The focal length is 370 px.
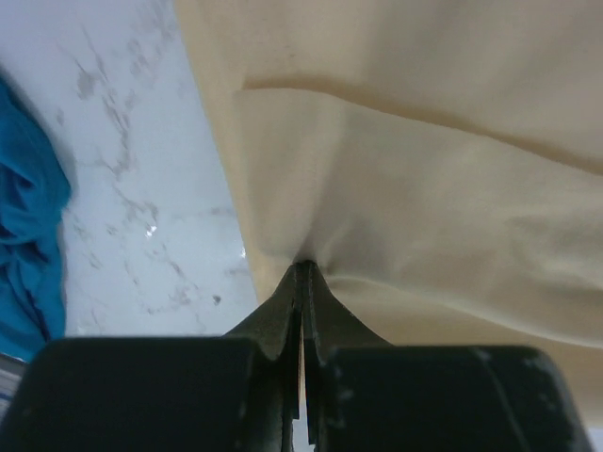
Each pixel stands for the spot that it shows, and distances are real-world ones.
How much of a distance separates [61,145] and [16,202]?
2.8 cm

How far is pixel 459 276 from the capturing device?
14.0 cm

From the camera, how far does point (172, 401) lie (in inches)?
1.21

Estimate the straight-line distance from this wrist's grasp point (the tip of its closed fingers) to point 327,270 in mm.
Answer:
10

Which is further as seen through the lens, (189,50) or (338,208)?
(338,208)

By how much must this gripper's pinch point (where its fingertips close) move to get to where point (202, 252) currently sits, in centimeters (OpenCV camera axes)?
(-4.6, -0.7, 1.7)

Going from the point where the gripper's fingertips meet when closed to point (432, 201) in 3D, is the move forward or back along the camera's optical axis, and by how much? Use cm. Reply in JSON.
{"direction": "back", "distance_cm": 2.3}

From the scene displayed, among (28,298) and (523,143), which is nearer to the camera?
(523,143)

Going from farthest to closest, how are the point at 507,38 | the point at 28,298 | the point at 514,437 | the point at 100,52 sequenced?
1. the point at 28,298
2. the point at 100,52
3. the point at 507,38
4. the point at 514,437

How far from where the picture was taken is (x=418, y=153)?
0.386 feet

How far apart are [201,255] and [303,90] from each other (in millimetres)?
91

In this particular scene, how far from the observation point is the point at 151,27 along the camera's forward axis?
109 mm

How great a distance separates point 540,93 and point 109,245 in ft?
0.604

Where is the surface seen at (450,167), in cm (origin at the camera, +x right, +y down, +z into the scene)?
(4.6, -1.9, 11.8)

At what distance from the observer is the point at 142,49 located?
114mm

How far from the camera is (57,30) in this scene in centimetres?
11.7

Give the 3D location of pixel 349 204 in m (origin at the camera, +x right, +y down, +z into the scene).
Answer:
(0.015, -0.008, 0.133)

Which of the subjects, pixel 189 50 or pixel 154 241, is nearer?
pixel 189 50

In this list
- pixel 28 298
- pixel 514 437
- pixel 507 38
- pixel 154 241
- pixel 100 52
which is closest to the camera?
pixel 514 437

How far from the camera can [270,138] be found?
4.86 inches

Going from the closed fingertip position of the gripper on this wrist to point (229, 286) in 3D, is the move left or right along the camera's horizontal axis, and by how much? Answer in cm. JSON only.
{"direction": "left", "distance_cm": 3.5}

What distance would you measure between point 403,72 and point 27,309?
24.3 centimetres

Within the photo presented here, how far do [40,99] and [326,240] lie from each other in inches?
4.64

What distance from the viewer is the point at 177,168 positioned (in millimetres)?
140

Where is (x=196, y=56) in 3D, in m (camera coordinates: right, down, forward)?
(-0.034, -0.052, 0.112)

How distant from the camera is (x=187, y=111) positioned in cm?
12.4

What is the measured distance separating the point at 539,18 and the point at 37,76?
15.6cm
